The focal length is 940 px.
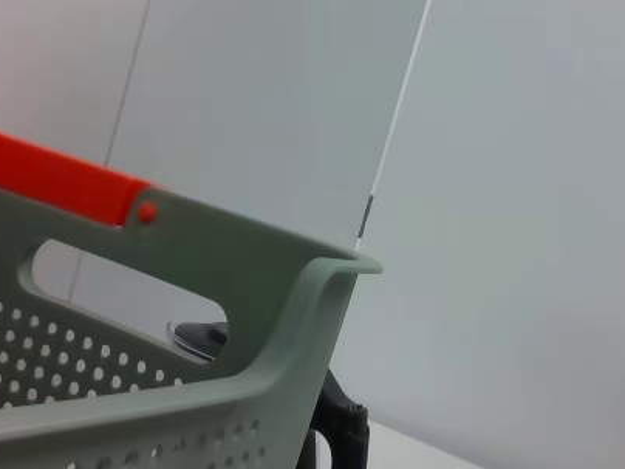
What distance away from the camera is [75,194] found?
0.419 meters

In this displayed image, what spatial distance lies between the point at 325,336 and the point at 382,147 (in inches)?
24.51

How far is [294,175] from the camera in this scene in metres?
0.863

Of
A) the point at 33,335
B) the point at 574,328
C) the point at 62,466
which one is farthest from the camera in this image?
the point at 574,328

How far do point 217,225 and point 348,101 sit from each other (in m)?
0.510

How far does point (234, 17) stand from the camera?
2.474 feet

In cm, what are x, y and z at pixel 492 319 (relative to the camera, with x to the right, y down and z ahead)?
(16.6, 7.8, 86.2)

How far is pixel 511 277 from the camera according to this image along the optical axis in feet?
2.808

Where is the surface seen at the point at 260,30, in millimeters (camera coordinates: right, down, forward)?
(-43, -169, 780)

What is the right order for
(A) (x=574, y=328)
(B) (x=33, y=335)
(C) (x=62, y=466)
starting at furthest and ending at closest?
(A) (x=574, y=328) > (B) (x=33, y=335) > (C) (x=62, y=466)

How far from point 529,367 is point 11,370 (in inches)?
21.16

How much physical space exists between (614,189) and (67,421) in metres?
0.705

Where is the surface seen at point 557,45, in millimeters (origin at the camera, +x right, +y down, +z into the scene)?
(221, -171, 848)

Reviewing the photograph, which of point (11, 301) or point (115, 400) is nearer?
point (115, 400)

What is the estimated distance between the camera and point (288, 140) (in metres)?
0.844

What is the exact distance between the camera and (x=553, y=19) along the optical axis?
0.851 metres

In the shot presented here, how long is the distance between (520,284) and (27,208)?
0.534 metres

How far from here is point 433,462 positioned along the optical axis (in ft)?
2.685

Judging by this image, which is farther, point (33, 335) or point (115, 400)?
point (33, 335)

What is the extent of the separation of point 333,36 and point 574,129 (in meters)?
0.231

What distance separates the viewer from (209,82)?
0.757 metres

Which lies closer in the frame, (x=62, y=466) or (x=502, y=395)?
(x=62, y=466)

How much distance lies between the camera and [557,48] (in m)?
0.848
